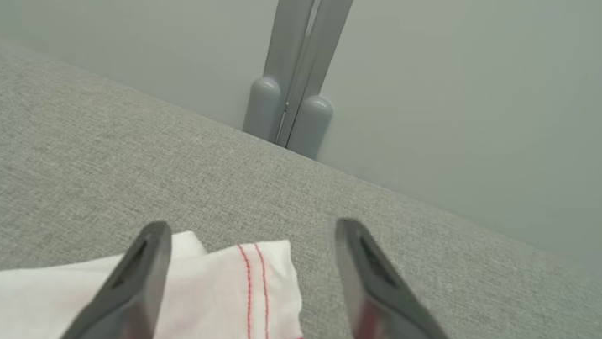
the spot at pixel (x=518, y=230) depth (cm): 55.9
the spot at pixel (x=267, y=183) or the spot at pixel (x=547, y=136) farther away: spot at pixel (x=547, y=136)
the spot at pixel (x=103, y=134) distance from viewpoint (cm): 21.6
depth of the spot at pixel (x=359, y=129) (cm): 53.2
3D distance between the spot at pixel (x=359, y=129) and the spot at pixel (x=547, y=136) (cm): 19.5
